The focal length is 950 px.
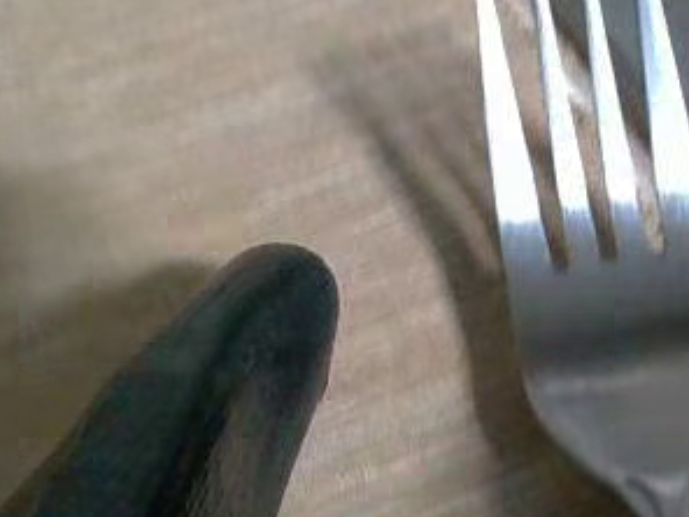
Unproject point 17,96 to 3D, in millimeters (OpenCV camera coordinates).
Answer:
(-53, -27, 165)

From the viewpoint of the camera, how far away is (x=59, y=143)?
0.158 meters

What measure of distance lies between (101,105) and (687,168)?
0.308ft

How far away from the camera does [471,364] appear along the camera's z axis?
0.409ft

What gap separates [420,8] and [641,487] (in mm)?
92

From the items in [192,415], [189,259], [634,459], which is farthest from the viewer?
[189,259]

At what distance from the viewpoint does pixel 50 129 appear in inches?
6.31

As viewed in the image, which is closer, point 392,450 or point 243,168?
point 392,450

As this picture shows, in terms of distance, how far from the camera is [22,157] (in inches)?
6.23

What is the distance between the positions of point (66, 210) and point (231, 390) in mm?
82

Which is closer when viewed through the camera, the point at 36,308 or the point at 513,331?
the point at 513,331

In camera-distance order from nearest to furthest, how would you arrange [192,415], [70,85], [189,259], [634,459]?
[192,415], [634,459], [189,259], [70,85]

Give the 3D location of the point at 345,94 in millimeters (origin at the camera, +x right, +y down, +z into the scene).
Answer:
(0, -26, 154)

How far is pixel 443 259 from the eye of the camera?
13.4cm

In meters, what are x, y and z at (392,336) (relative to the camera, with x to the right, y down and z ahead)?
(0.007, 0.011, 0.130)

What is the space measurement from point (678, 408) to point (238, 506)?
0.187 feet

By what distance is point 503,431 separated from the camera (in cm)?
11.9

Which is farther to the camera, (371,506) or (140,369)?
(371,506)

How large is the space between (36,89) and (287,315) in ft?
0.301

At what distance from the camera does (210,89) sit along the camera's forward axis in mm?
160

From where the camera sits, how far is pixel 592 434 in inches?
4.35

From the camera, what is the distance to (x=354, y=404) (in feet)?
0.412
